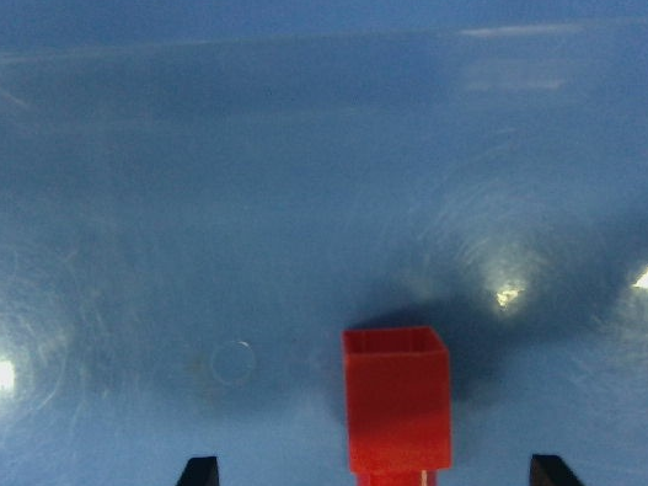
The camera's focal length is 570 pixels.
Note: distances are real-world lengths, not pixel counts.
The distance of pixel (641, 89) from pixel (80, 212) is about 19.6 cm.
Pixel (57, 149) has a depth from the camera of 19.4 cm.
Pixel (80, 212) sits 19.5 cm from the camera.
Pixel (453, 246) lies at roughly 19.7 cm from the camera.
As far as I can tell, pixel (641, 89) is 19.3 cm from the camera.
